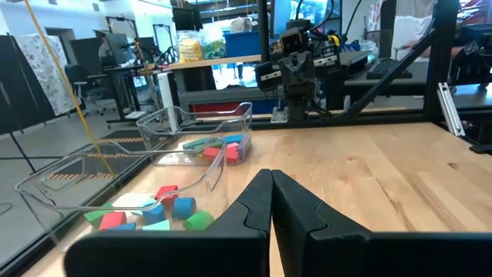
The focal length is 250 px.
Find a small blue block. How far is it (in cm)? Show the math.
Position in the image: (185, 204)
Edge pixels: (174, 208), (195, 208)
Size in pixels = 195 − 174 = 21 px
True size ≈ 2.6 cm
Distance = focal length × true size ÷ size in pixels = 250 × 2.6 ÷ 21 = 31.0 cm
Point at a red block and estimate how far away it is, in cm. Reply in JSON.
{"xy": [167, 200], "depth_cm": 29.4}
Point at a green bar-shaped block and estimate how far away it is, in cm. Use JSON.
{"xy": [93, 220], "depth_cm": 35.4}
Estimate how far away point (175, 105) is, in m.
2.611
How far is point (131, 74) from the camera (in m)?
4.067
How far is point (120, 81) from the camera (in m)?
4.171
